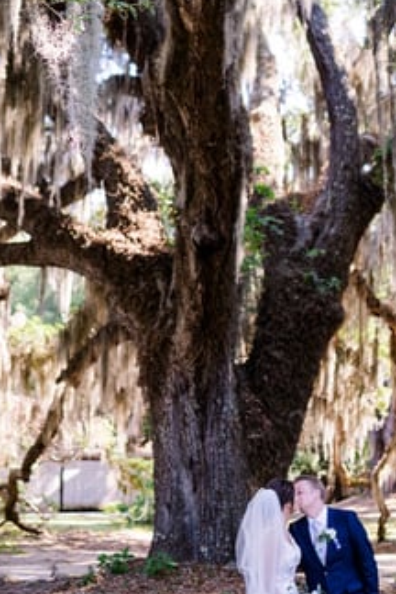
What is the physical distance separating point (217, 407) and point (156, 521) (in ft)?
3.25

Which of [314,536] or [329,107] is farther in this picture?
[329,107]

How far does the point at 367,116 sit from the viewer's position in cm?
1051

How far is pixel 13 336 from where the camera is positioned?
1833 centimetres

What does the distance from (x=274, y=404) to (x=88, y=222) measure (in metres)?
2.17

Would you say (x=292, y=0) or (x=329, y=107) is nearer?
(x=292, y=0)

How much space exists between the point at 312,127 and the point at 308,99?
36cm

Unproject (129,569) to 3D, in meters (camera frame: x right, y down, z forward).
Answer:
(-0.53, 2.11, 9.55)

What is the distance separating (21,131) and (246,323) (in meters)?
2.54

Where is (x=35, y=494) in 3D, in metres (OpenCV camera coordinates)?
(-3.44, 4.16, 25.95)

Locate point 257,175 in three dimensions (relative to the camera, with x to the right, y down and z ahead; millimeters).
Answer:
(515, -1055, 10308)

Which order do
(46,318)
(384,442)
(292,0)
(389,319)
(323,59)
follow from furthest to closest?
1. (46,318)
2. (384,442)
3. (389,319)
4. (323,59)
5. (292,0)

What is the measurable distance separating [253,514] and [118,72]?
618 cm

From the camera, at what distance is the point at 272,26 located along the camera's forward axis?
30.8ft

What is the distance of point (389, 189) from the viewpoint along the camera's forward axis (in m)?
9.87

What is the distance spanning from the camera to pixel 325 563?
4769mm

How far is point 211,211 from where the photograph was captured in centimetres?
879

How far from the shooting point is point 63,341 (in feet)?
46.4

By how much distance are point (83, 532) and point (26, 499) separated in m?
1.88

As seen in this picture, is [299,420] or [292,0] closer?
[292,0]

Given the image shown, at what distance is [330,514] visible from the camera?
485 centimetres

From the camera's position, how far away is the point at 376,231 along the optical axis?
10435mm

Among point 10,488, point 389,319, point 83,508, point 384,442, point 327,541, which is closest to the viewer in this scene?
point 327,541
